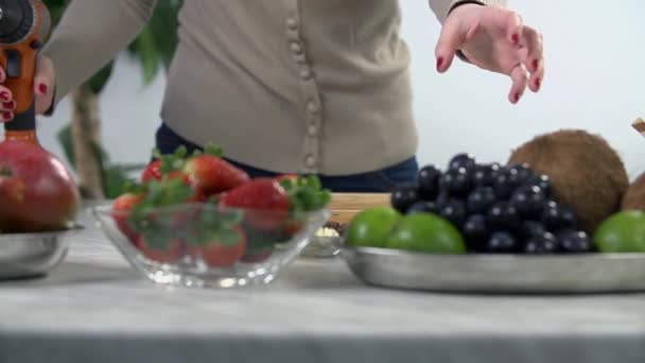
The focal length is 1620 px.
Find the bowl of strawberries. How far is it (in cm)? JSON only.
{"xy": [213, 221], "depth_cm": 126.1}
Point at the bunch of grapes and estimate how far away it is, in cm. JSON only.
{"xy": [494, 207], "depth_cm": 130.4}
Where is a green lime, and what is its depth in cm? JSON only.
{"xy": [425, 235], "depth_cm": 129.5}
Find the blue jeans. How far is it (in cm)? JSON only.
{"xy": [330, 183], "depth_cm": 228.6}
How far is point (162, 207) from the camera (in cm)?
127.4
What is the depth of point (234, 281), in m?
1.30
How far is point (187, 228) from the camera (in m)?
1.26
